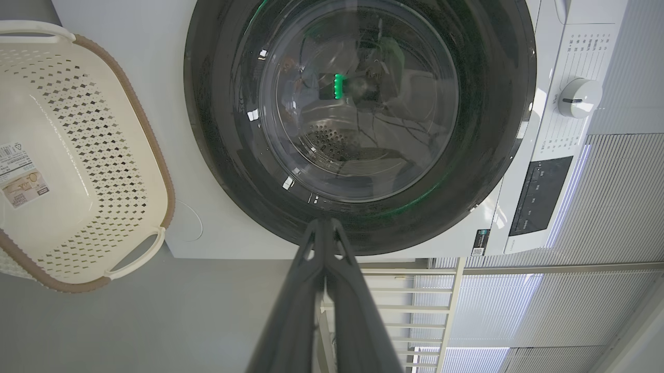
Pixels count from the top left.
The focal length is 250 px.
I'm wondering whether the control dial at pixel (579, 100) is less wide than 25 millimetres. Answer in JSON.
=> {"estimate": false}
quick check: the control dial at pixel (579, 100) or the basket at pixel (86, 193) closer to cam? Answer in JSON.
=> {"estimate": "control dial"}
